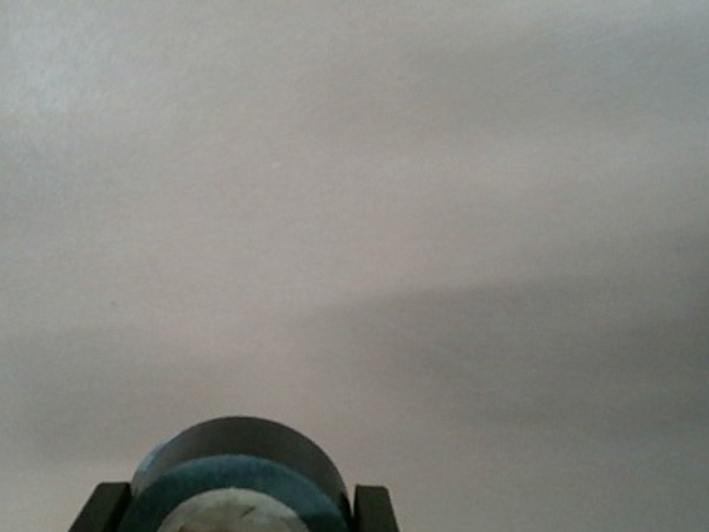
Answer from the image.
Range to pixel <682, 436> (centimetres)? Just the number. 28.3
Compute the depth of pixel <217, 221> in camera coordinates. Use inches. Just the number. 10.0
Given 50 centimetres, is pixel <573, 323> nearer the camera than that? Yes
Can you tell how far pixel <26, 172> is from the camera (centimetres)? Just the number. 24.5
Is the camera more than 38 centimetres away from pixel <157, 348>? No
